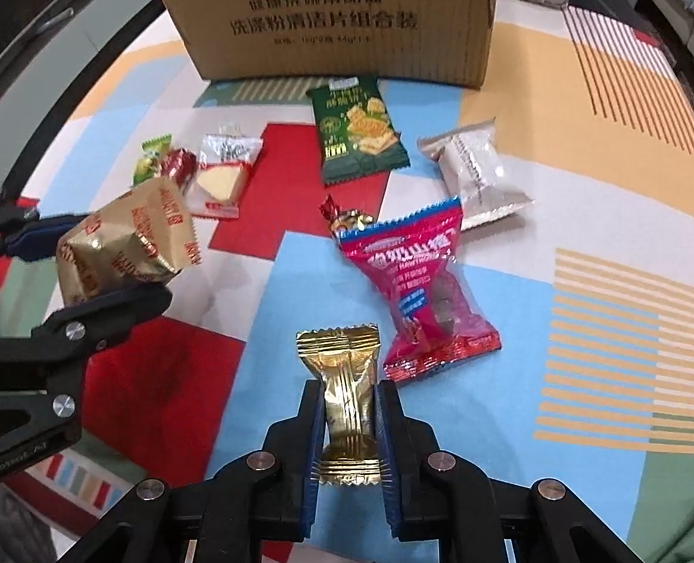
Estimate the distance from the camera to the spot at pixel (585, 205).
A. 1040 millimetres
B. 186 millimetres
C. 331 millimetres
D. 586 millimetres
B
Estimate the distance from the camera to the spot at pixel (491, 99).
A. 227 millimetres
B. 344 millimetres
C. 150 millimetres
D. 99 millimetres
A
Estimate the distance from the camera to the spot at pixel (111, 272).
A. 64 millimetres
B. 115 millimetres
B
Estimate the distance from the camera to the spot at pixel (84, 68).
A. 1550 millimetres
B. 2636 millimetres
C. 911 millimetres
C
